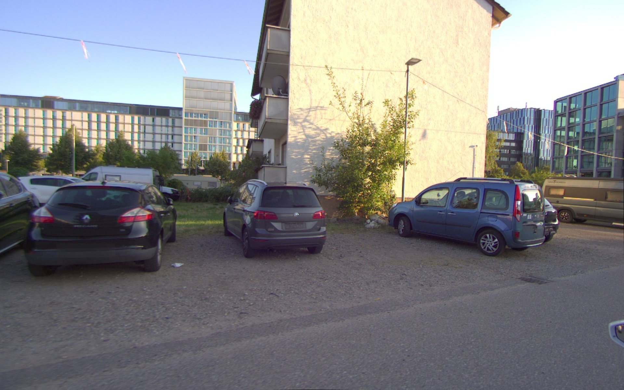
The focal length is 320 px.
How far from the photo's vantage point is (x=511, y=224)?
24.5ft

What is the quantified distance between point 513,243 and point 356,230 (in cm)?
441

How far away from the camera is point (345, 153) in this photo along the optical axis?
1275 cm

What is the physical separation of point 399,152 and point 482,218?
4.70 m

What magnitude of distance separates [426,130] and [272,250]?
1082cm

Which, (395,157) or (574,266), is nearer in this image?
(574,266)

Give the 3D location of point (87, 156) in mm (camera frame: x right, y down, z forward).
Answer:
(-52584, -9207, 74170)

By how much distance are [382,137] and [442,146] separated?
5006mm

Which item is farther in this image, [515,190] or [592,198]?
[592,198]

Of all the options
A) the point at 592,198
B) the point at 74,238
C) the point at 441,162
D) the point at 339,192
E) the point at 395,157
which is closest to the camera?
the point at 74,238

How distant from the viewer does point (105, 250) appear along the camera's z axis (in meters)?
4.68

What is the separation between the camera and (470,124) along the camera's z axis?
15555 mm

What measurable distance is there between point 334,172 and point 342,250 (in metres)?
5.48

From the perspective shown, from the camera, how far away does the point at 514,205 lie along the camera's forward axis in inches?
296

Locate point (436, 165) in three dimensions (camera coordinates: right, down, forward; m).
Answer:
(5.78, -1.46, 15.16)

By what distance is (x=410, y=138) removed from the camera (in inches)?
581

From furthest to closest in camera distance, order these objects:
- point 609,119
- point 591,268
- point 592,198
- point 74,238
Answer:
point 609,119
point 592,198
point 591,268
point 74,238

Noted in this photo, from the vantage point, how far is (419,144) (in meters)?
14.9

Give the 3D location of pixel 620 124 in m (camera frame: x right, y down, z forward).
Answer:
(64.94, -14.80, 67.77)

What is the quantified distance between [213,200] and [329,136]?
15.2 meters

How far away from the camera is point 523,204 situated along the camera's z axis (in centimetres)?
758

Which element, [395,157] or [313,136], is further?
[313,136]

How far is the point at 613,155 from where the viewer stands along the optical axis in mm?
67611
